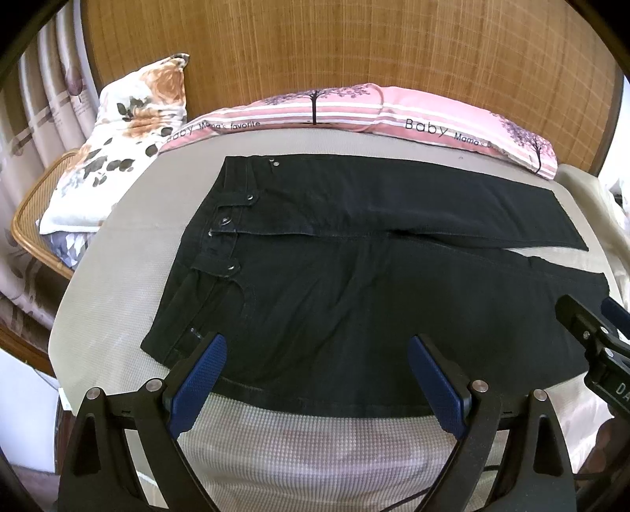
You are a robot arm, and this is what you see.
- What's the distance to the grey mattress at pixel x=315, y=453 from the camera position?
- Maybe 15.8 centimeters.
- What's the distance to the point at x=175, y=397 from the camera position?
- Maybe 6.3 centimeters.
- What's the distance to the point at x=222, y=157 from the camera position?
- Maybe 42.9 centimeters.
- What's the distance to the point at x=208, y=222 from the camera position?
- Maybe 30.2 centimeters.
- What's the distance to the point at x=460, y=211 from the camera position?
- Maybe 31.5 centimeters.
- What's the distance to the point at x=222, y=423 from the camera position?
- Maybe 17.3 centimeters.
